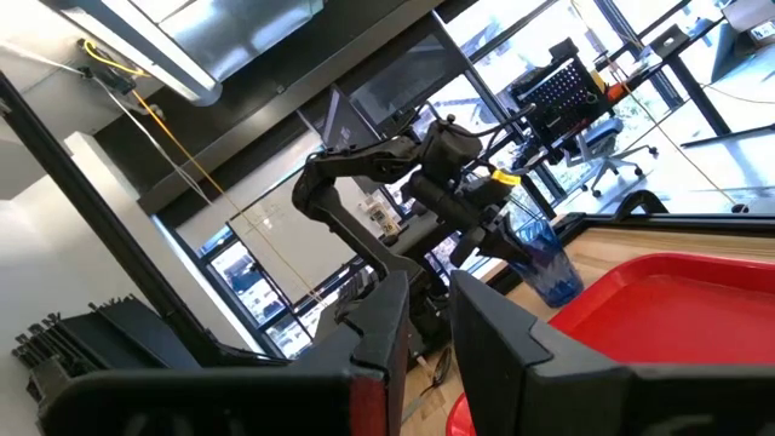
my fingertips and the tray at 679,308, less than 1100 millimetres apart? yep
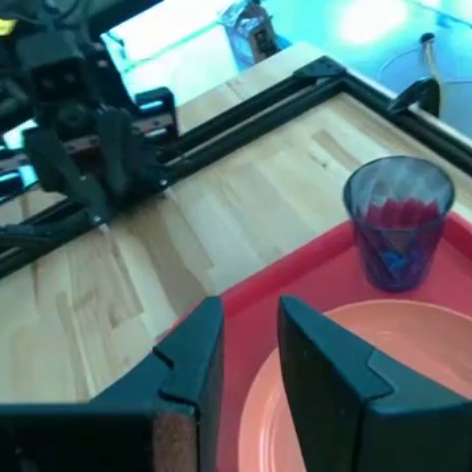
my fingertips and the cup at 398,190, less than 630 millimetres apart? yep
